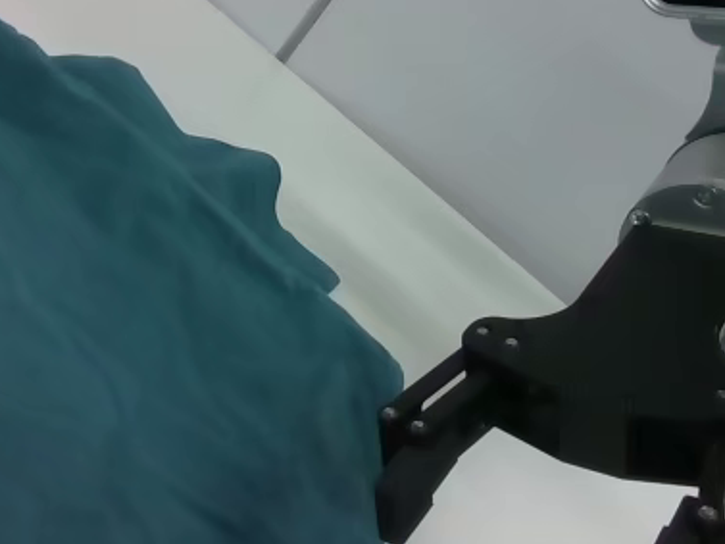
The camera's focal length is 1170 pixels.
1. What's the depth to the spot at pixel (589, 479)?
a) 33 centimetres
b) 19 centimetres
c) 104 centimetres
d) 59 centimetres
d) 59 centimetres
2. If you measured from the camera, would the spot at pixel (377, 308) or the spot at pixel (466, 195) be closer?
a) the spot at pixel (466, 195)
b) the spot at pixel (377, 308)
b) the spot at pixel (377, 308)
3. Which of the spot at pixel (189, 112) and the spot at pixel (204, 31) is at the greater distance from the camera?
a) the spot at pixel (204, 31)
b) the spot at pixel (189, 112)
a) the spot at pixel (204, 31)
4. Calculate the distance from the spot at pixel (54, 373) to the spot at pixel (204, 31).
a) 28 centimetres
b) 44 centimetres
b) 44 centimetres
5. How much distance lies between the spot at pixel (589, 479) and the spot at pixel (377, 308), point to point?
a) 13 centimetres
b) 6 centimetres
a) 13 centimetres
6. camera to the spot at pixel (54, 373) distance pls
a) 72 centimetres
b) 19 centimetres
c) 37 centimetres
c) 37 centimetres
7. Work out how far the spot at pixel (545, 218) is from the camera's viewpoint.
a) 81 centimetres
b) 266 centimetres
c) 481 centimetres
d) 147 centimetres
a) 81 centimetres
